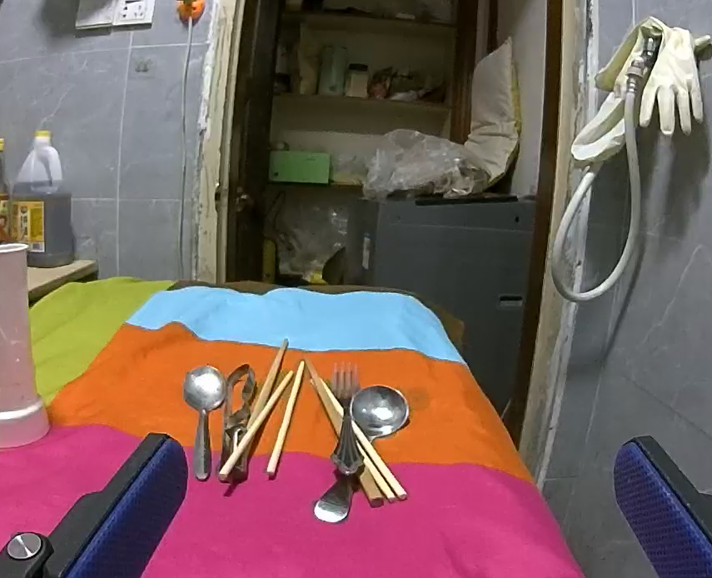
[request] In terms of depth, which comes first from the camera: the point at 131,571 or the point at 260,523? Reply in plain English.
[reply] Measured from the camera, the closer of the point at 131,571 and the point at 260,523 is the point at 131,571.
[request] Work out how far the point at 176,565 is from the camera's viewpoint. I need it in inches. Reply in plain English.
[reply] Measured from the camera, the point at 176,565 is 7.9 inches away.
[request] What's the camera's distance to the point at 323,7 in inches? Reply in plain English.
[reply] The point at 323,7 appears at a camera distance of 79.5 inches.
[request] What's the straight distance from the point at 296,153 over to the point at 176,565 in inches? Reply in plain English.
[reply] The vector from the point at 296,153 to the point at 176,565 has a length of 76.6 inches.
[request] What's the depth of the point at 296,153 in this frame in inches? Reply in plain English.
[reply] Looking through the camera, the point at 296,153 is about 79.5 inches away.
